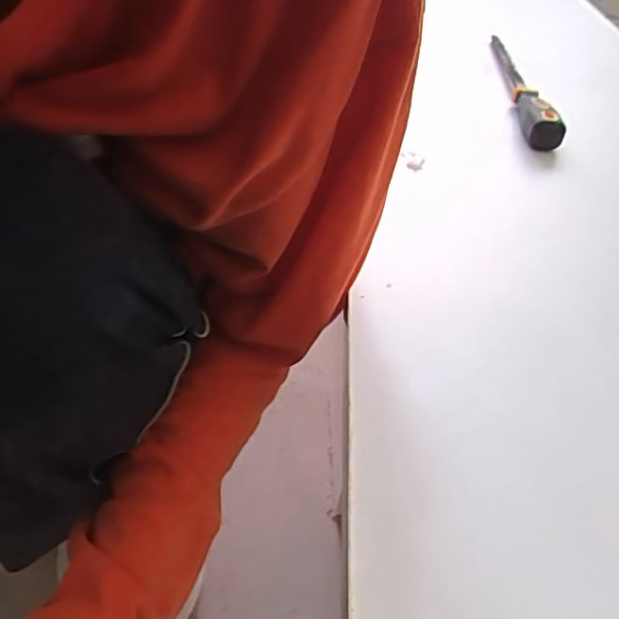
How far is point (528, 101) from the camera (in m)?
0.59
